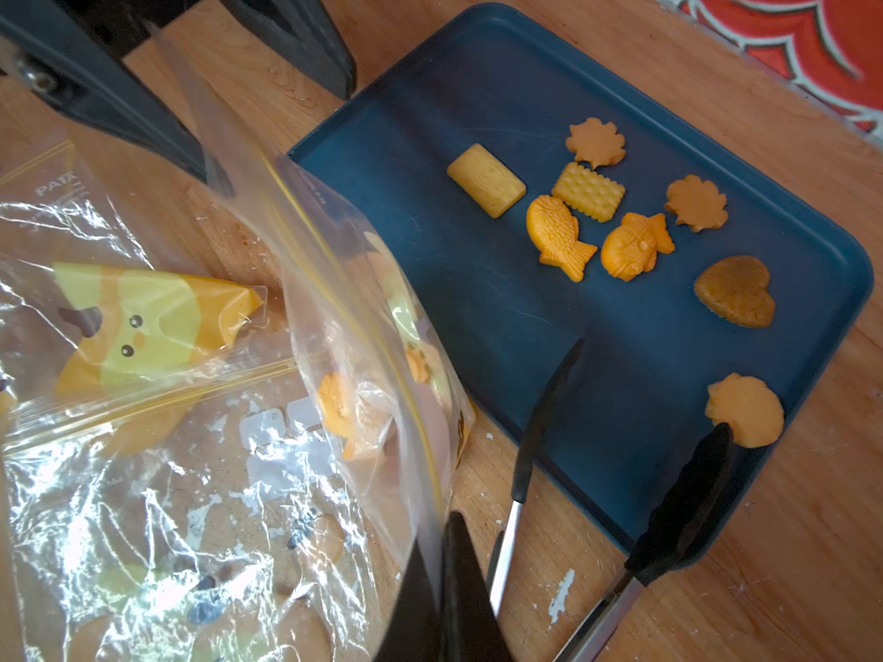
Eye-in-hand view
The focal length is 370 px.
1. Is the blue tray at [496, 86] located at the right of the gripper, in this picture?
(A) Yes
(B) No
(A)
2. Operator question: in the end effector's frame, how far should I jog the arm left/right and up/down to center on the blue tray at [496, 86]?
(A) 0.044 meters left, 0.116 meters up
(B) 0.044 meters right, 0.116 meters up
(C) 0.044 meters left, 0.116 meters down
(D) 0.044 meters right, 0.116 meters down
(B)
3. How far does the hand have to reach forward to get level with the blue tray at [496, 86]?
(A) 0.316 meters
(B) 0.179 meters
(A)
